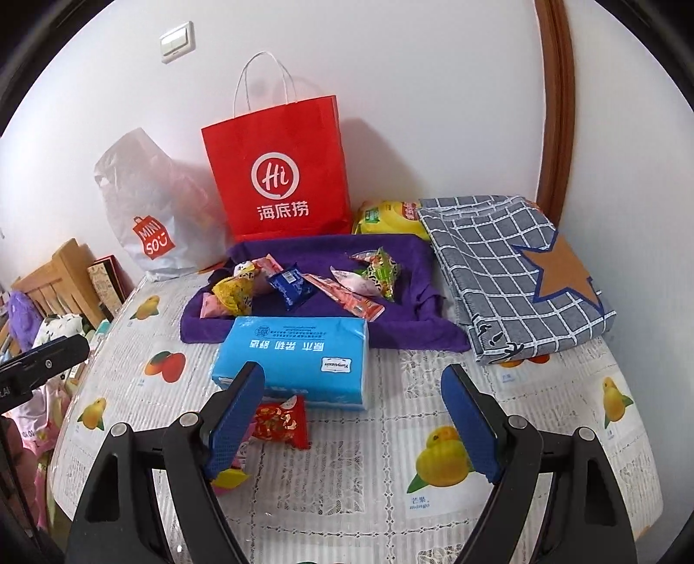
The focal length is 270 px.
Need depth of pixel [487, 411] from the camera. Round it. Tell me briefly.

Maybe 8 centimeters.

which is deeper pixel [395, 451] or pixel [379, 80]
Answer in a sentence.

Pixel [379, 80] is further.

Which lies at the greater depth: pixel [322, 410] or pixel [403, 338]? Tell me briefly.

Pixel [403, 338], I'd say.

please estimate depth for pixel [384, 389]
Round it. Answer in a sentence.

The depth is 27 centimeters.

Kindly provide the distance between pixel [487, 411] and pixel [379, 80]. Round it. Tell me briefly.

About 53 centimeters apart.

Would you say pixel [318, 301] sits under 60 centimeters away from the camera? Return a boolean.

True

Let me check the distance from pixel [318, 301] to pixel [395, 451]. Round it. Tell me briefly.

Roughly 23 centimeters in a straight line.

